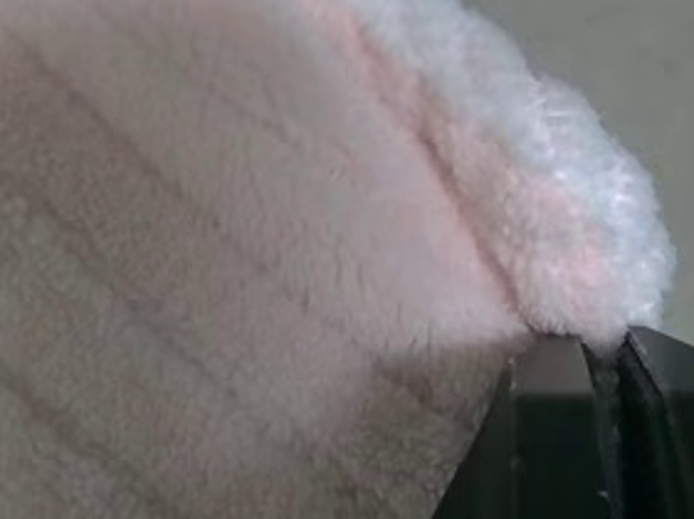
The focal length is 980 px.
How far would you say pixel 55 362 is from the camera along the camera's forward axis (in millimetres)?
94

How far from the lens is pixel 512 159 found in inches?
3.66

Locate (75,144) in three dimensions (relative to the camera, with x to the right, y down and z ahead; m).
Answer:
(-0.026, -0.011, 0.100)

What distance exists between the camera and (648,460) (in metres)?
0.071

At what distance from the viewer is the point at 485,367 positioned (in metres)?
0.090

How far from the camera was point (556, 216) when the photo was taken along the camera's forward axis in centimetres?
9.1

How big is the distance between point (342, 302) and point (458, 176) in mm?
16

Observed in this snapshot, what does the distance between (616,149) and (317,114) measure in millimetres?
30

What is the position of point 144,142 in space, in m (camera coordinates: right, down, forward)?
(-0.019, -0.011, 0.100)

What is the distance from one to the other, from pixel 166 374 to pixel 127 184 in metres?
0.019

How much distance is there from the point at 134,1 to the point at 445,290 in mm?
43

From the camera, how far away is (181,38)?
0.331ft

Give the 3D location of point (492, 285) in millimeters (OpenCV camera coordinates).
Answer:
(14, 3, 93)

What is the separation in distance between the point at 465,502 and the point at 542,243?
0.030 meters

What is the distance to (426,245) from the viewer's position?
3.73 inches

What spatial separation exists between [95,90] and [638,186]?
55 millimetres

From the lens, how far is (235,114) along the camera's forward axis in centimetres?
9.9

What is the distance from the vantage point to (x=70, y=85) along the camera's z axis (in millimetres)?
102
